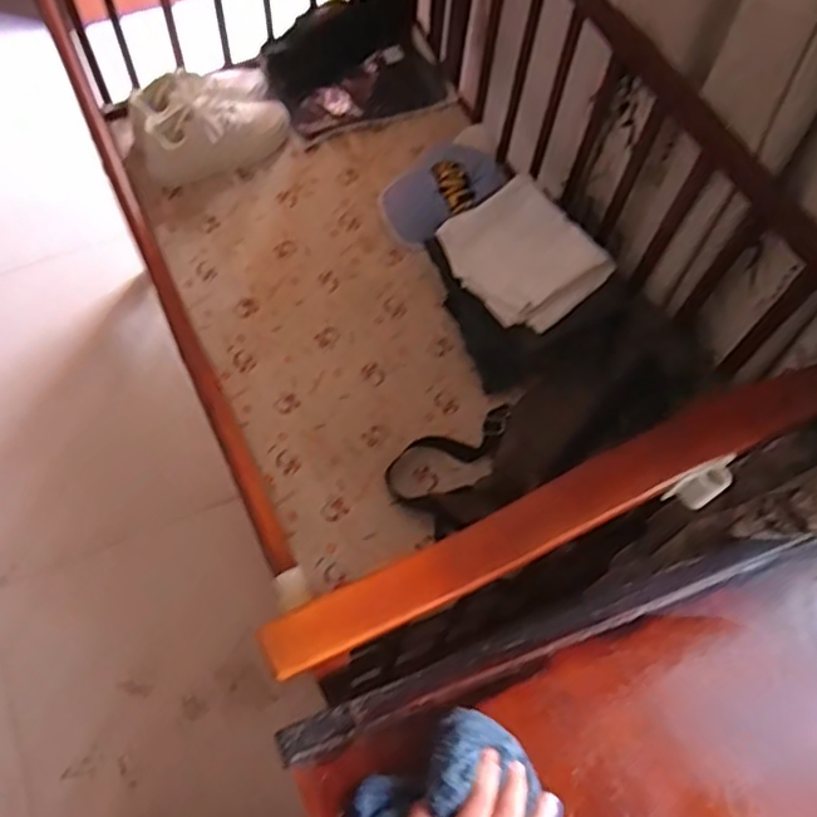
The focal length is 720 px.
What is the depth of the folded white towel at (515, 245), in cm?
113.1
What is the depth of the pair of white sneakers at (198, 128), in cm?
133.7
